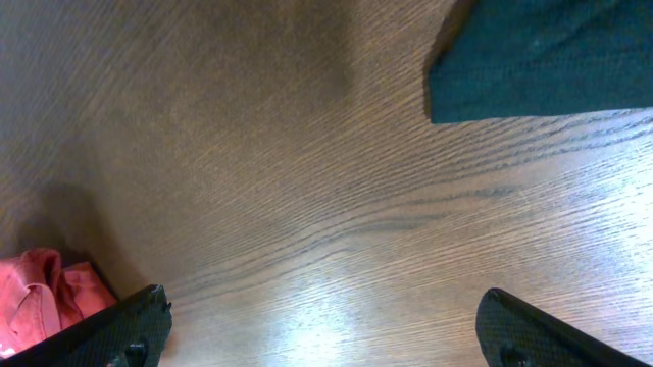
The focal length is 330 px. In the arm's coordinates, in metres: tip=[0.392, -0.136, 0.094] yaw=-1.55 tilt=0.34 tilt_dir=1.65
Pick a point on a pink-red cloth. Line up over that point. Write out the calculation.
Pink-red cloth: at (51, 295)
Spot straight below the gripper: (387, 168)
Gap right in the image ≈ -0.284 m
Gap up in the image ≈ -0.149 m
Image right, in the arm's axes = (cos(yaw), sin(yaw)) = (cos(-1.55), sin(-1.55)) = (0.021, -1.000)
Image up, in the arm's axes = (-sin(yaw), cos(yaw)) = (1.000, 0.021)
Move = gap right × image right + gap up × image up = -0.284 × (0.021, -1.000) + (-0.149) × (1.000, 0.021) = (-0.155, 0.281) m
Goal = tip + move = (0.392, -0.136) + (-0.155, 0.281) = (0.237, 0.145) m
Distance to move = √((-0.155)² + 0.281²) = 0.321 m
Lined up to begin with (within 0.02 m)? 0.321 ≥ 0.02, so no
